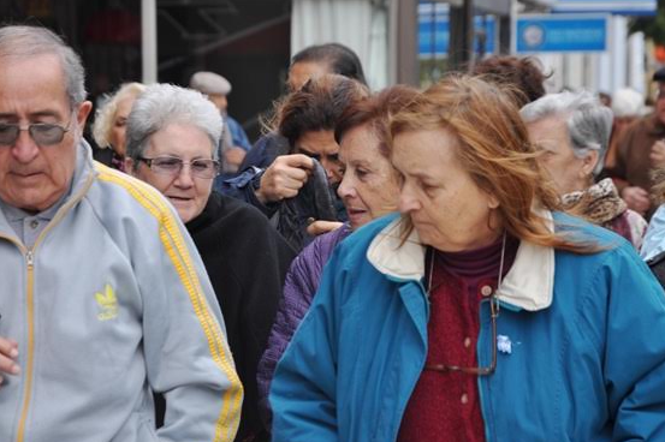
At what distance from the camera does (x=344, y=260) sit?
3585 mm

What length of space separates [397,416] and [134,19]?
29.3ft

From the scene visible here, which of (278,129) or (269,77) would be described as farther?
(269,77)

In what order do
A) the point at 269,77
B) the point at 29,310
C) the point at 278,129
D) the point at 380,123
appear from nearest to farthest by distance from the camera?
the point at 29,310, the point at 380,123, the point at 278,129, the point at 269,77

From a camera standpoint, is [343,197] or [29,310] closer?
[29,310]

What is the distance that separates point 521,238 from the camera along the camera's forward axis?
3.42m

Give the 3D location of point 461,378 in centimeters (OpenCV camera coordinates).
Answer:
(29, 36, 338)

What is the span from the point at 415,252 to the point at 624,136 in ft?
29.1

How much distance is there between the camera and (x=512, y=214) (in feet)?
11.2

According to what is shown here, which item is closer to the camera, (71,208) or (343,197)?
(71,208)

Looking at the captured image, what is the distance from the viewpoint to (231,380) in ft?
11.9

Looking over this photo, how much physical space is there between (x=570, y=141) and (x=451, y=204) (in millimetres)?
2972

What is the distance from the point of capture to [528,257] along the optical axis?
3.40m

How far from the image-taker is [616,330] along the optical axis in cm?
330

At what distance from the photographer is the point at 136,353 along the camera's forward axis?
140 inches

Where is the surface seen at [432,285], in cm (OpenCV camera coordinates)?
(23, 15, 349)

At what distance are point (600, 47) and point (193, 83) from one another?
41.7 feet

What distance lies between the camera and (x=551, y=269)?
132 inches

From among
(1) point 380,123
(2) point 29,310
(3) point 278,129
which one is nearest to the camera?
(2) point 29,310

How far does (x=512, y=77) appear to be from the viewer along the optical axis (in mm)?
6677

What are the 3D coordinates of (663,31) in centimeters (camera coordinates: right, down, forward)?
(876, -502, 3962)

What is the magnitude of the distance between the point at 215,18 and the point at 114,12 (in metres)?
0.86

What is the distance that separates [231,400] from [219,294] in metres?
1.42
